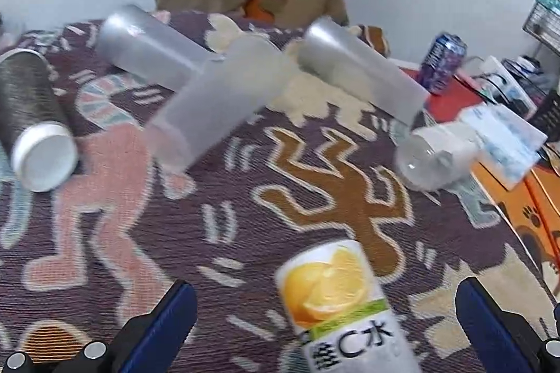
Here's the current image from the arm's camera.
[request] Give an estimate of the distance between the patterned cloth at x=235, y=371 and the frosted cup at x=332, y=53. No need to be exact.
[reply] 39cm
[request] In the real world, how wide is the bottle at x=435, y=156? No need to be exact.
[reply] 7cm
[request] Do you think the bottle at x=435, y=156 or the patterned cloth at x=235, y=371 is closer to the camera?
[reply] the patterned cloth
